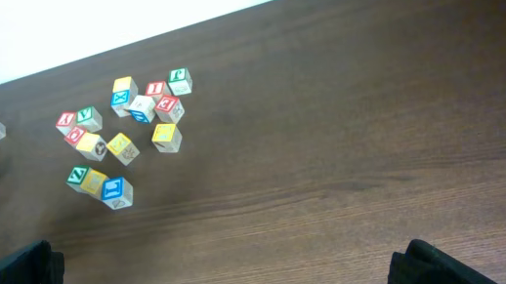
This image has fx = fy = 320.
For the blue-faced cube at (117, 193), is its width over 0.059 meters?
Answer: nope
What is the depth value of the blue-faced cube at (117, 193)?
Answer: 0.415 meters
